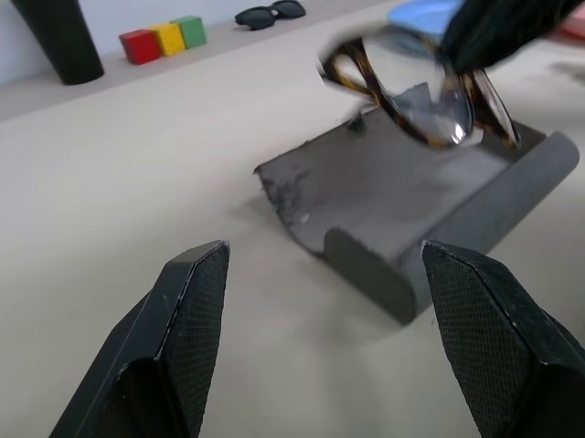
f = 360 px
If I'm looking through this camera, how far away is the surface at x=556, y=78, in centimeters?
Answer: 35
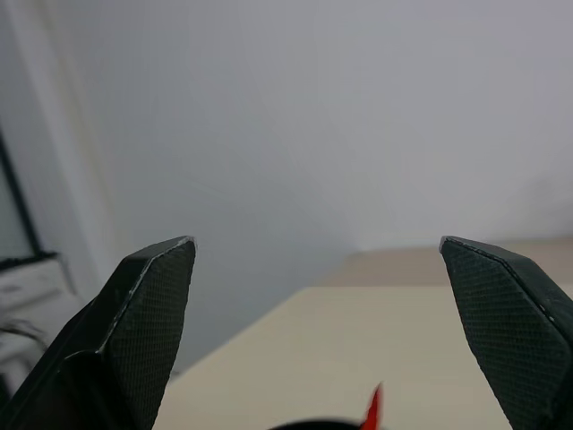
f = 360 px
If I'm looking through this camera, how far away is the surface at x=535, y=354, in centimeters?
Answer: 6
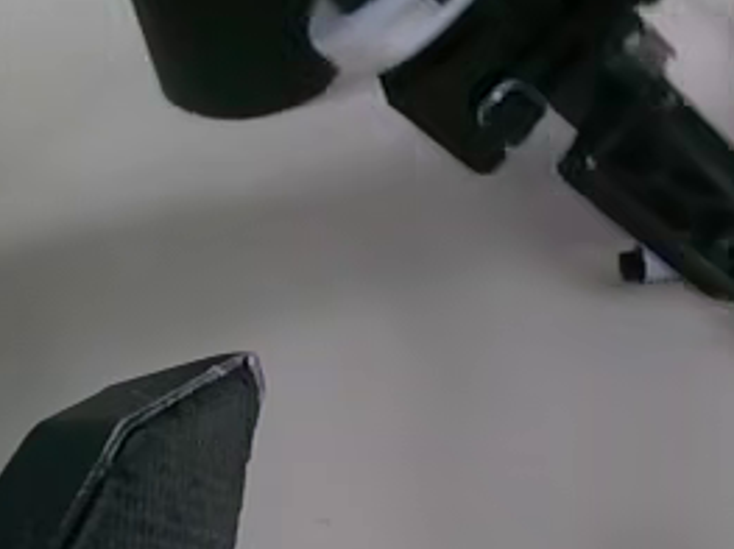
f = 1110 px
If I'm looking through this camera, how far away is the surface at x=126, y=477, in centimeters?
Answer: 7
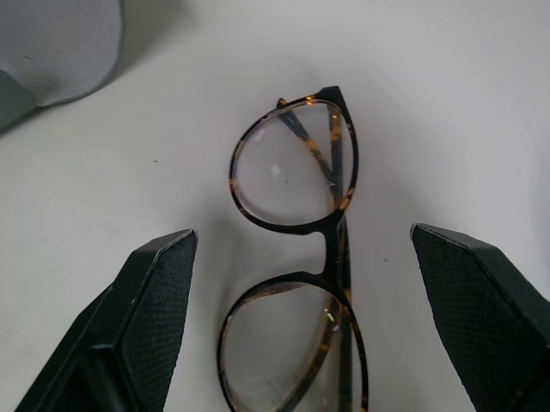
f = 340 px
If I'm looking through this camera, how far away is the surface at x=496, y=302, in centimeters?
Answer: 6
